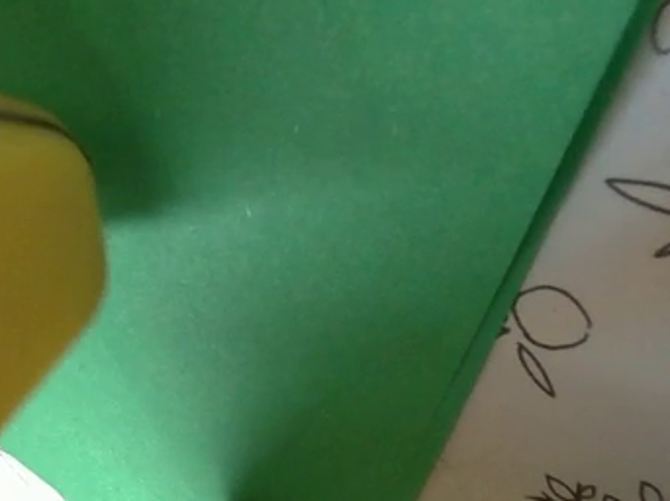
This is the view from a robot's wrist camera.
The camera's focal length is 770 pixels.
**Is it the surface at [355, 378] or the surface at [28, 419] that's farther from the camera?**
surface at [28, 419]

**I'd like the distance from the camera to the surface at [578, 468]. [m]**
0.067

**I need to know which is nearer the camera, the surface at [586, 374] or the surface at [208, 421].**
surface at [586, 374]

